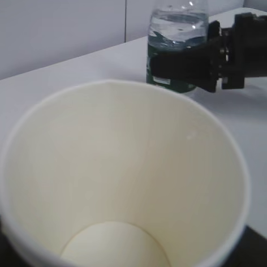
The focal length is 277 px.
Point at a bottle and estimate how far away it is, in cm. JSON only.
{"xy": [177, 34], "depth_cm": 29.6}
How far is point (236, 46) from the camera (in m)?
0.272
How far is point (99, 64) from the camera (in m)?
0.448
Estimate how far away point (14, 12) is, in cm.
38.5
